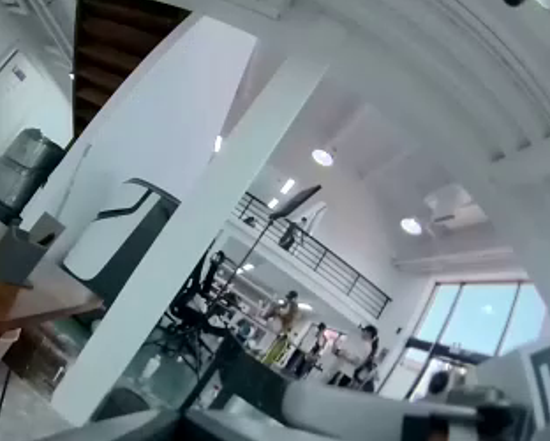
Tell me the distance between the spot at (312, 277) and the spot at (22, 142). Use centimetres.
About 674.1 cm

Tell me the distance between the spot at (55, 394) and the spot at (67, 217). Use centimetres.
About 111.8 cm

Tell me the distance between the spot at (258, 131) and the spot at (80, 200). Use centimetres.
About 120.3 cm

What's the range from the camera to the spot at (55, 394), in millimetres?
About 770 mm

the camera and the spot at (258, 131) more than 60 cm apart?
Yes

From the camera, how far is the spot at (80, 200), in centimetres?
About 144.7 cm

